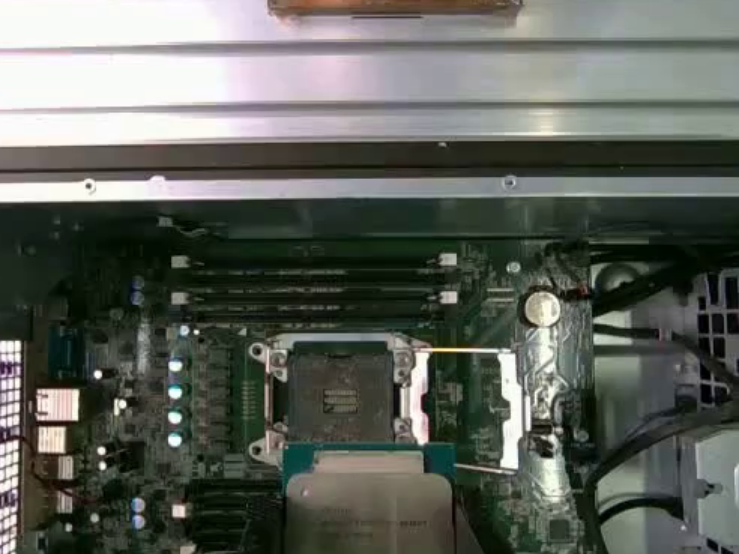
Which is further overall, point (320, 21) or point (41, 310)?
point (320, 21)

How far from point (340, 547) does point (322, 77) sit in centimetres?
28.9

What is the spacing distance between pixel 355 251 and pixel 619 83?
7.61 inches

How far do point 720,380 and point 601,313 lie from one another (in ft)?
0.23

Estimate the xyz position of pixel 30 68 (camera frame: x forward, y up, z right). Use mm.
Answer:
(355, 129, -209)

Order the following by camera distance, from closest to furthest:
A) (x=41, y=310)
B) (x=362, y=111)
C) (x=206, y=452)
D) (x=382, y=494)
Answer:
1. (x=382, y=494)
2. (x=41, y=310)
3. (x=206, y=452)
4. (x=362, y=111)

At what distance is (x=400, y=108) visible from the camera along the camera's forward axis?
36.5 centimetres

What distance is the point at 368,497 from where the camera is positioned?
151 mm

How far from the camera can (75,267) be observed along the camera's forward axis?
33.6 cm

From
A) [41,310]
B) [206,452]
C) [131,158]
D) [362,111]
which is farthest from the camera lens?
[362,111]

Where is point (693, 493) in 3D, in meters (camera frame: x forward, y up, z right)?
(0.260, -0.093, 0.138)

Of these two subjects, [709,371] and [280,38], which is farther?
[280,38]

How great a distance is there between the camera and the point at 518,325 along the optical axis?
0.34 m

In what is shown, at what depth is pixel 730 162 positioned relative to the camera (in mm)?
200

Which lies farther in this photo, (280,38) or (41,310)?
(280,38)

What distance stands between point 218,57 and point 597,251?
0.847ft

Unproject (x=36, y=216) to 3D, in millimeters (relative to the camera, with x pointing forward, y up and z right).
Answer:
(252, 26, -146)

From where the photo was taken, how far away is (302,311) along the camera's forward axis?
0.34 meters

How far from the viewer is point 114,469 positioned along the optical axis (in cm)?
32.6

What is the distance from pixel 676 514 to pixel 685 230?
16.0 centimetres

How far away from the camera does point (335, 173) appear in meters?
0.19

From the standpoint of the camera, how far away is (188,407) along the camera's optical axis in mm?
331

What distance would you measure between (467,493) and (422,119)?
0.855 ft
